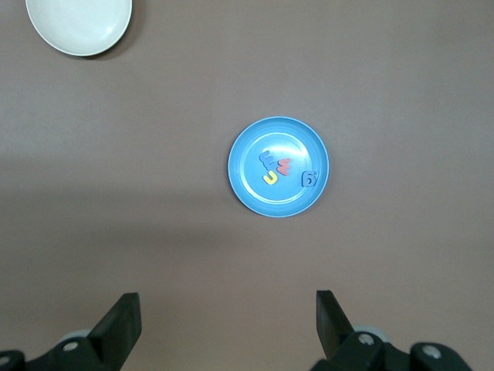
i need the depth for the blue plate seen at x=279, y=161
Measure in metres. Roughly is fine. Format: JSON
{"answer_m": 0.60}
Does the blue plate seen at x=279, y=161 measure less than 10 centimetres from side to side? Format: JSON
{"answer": false}
